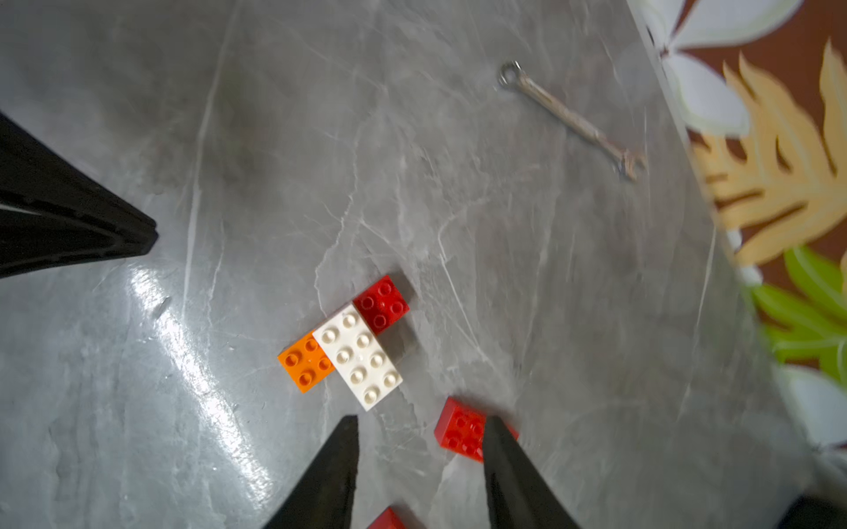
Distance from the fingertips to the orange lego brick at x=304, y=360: 15 centimeters.
